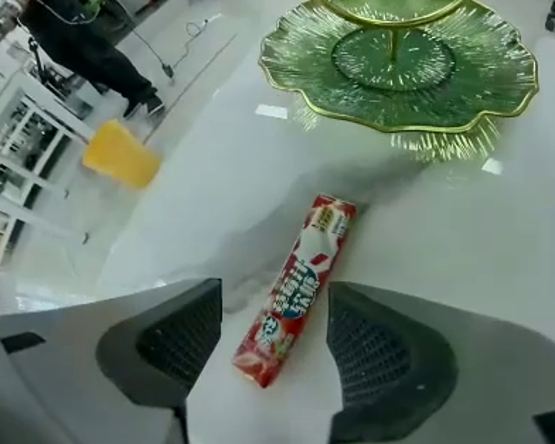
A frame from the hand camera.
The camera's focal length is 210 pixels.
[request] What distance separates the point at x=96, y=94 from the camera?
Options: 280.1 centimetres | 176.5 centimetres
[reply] 176.5 centimetres
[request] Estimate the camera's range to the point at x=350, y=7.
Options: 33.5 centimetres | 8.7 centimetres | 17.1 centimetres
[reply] 17.1 centimetres
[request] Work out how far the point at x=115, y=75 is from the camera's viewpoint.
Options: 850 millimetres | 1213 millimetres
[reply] 850 millimetres
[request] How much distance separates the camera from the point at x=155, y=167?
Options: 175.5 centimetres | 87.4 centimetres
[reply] 87.4 centimetres
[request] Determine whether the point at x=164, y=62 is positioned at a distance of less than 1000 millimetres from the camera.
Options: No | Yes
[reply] No
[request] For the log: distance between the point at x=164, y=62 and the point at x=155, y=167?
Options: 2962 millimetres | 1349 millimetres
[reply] 1349 millimetres
